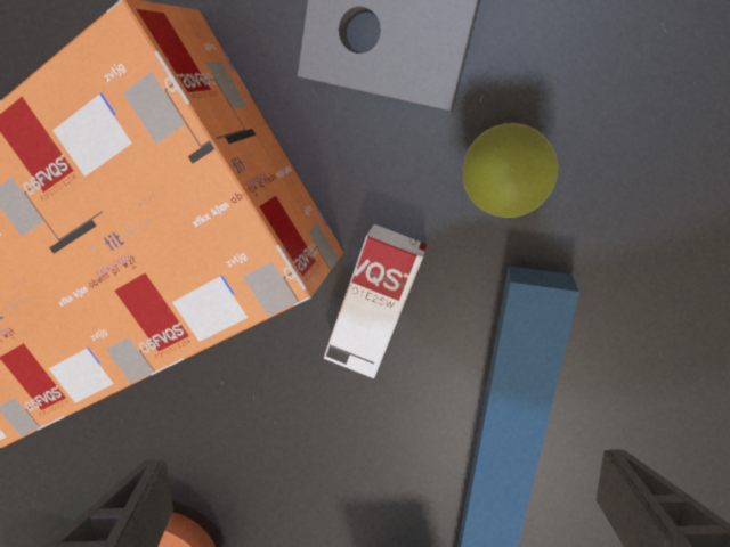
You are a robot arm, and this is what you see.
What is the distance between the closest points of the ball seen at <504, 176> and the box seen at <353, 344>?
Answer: 4 cm.
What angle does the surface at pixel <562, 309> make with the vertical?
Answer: 90 degrees.
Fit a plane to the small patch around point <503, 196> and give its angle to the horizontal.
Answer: 22 degrees.
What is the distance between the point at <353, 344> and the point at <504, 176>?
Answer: 12 cm.
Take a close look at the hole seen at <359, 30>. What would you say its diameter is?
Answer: 2 cm.
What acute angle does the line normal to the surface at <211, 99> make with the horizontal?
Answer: 0 degrees.
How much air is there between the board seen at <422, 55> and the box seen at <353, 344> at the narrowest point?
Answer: 6 cm.
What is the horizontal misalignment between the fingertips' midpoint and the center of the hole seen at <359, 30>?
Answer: 10 cm.
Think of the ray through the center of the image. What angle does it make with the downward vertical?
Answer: 24 degrees.
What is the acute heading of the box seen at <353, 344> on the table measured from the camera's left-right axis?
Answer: 72 degrees.
